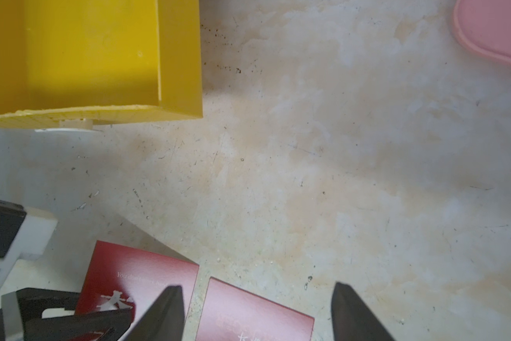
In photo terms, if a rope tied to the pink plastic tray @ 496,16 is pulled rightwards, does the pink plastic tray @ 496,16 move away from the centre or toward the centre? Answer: away from the centre
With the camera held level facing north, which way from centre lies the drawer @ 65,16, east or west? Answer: west
